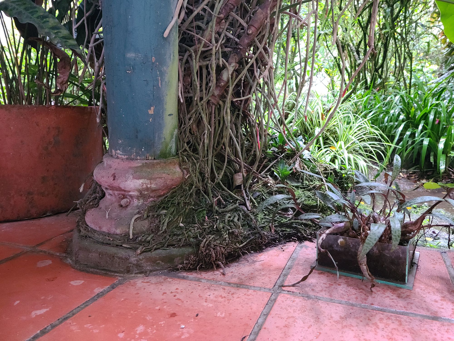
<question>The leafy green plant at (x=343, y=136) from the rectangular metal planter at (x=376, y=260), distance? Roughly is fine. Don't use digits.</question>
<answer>Four feet</answer>
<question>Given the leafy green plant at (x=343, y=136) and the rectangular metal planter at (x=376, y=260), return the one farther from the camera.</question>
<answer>The leafy green plant</answer>
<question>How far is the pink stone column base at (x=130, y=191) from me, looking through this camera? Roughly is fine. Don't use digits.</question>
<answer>Four feet</answer>
